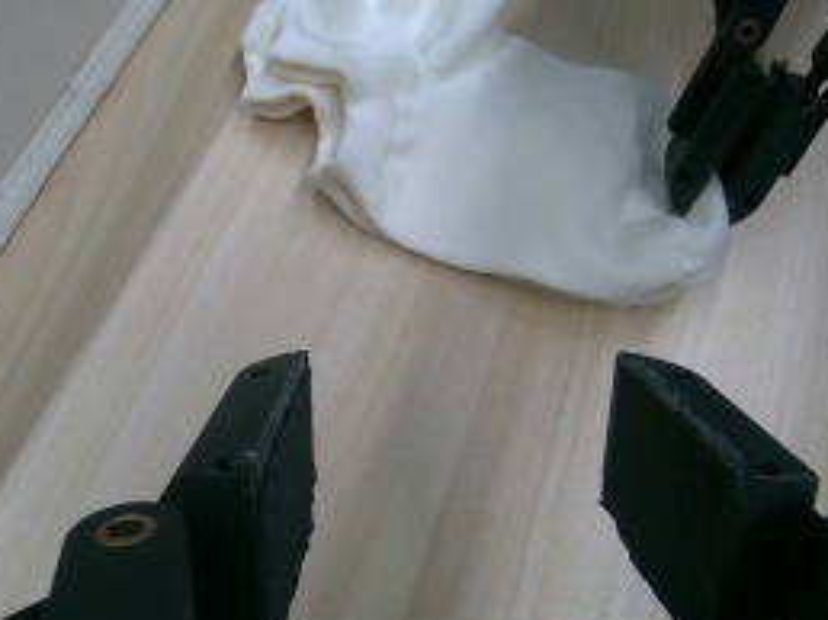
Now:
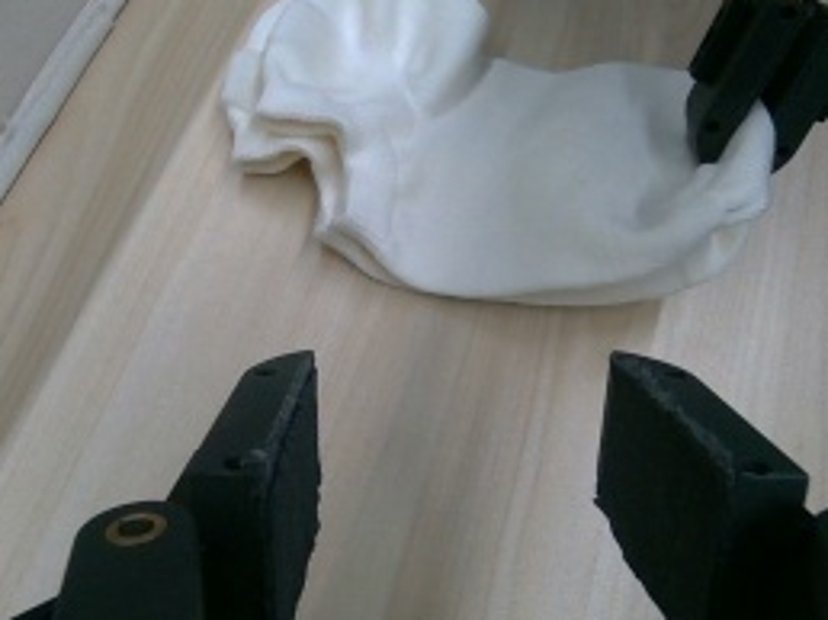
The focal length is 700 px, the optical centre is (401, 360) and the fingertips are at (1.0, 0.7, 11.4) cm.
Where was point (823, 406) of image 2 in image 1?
out of view
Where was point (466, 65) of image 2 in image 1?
[481, 36]
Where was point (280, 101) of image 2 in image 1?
[292, 46]
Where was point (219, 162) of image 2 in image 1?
[236, 106]
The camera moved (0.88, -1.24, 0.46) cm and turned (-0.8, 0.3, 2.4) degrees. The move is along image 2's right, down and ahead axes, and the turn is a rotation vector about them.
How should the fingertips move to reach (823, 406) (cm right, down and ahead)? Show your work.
Match in image 1: out of view, so can't triangulate
Depth ≈ 18.8 cm
Right of the camera = (x - centre x) * depth / focal length = (823 - 401) * 18.8 / 700 = 11.3 cm
Down from the camera = (y - centre y) * depth / focal length = (406 - 360) * 18.8 / 700 = 1.2 cm
Offset = (right, down, depth) - fingertips = (11.3, 1.2, 18.8) - (1.0, 0.7, 11.4) = (10.3, 0.5, 7.4) cm
Would closing now pinch that exact spot? no
